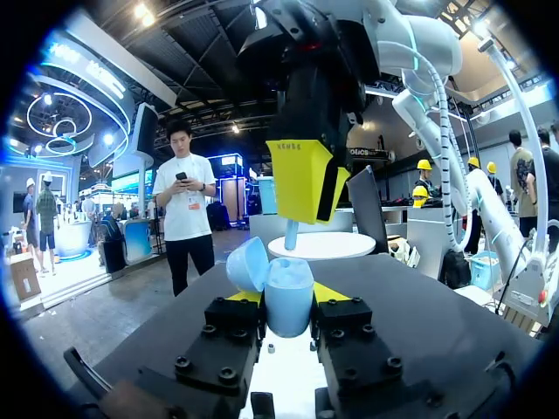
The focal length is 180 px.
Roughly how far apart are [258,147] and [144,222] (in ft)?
15.286

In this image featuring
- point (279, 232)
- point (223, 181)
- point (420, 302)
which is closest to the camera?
point (420, 302)

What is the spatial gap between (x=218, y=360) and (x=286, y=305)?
0.050m

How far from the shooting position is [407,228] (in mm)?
1922

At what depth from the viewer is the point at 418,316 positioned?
23.4cm

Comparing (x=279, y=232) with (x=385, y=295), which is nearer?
(x=385, y=295)

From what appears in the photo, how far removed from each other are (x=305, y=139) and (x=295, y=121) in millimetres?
11

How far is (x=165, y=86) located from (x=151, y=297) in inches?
147.26

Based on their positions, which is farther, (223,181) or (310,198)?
(223,181)

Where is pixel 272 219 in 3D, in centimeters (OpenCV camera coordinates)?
(-11.9, 4.4, 139.0)

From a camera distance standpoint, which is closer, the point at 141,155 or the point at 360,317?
the point at 360,317

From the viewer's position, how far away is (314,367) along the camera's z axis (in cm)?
16.9

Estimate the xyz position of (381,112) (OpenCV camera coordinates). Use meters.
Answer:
(2.863, -3.116, 4.487)

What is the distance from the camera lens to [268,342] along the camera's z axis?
226 millimetres

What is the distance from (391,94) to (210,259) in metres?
3.909

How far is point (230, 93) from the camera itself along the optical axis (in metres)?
4.870

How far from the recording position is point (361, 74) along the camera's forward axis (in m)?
0.095

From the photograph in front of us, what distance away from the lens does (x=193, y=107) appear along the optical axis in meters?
5.297

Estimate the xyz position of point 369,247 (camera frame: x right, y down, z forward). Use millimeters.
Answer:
(420, 175, 877)

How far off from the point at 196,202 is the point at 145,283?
1.710 meters

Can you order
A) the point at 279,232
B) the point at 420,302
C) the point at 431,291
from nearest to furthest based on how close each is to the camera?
the point at 420,302
the point at 431,291
the point at 279,232

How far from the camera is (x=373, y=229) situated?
103.4 cm

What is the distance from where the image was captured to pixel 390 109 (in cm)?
400.1
